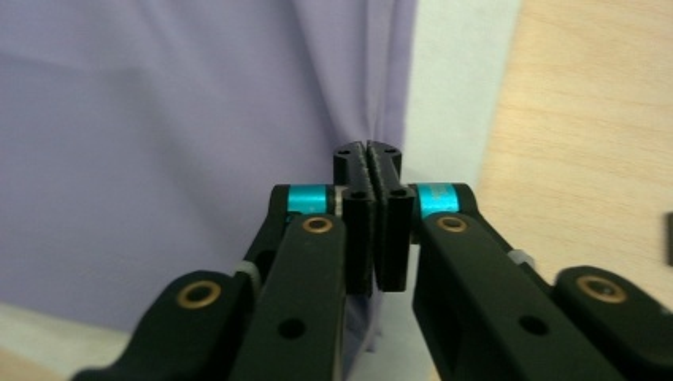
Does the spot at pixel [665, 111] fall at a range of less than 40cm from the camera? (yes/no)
yes
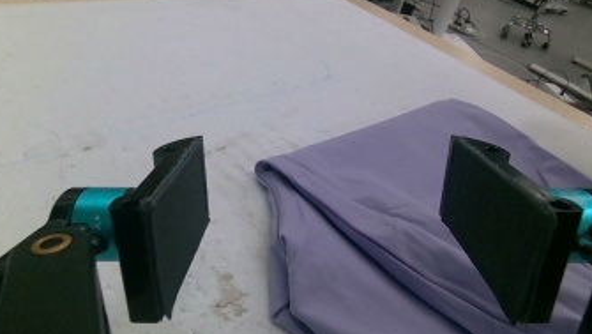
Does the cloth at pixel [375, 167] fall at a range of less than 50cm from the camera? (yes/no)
yes
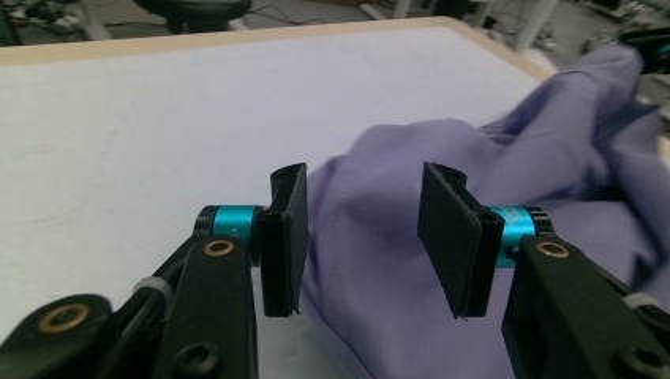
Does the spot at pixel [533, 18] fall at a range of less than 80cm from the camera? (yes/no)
no
